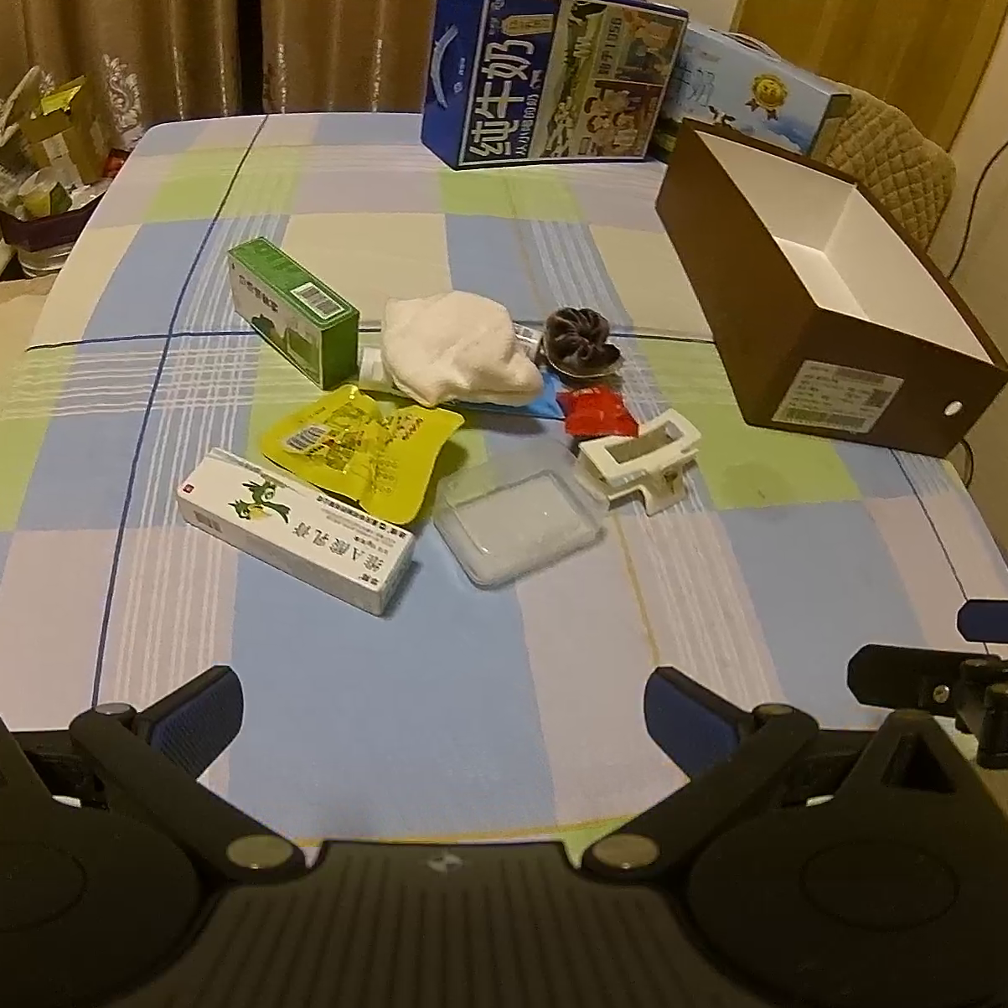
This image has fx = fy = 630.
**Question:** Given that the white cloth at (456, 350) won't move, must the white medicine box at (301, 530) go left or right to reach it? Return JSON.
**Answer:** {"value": "right"}

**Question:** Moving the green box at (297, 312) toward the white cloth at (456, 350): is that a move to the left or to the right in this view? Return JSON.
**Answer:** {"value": "right"}

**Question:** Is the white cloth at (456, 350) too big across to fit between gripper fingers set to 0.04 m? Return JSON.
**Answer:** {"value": true}

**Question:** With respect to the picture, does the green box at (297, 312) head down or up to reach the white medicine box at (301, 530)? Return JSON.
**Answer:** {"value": "down"}

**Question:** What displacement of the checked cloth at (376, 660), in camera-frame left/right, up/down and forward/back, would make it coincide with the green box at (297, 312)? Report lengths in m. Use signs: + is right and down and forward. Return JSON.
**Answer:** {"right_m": -0.059, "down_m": -0.200, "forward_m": 0.066}

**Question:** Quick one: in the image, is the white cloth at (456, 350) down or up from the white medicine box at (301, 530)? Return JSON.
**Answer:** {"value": "up"}

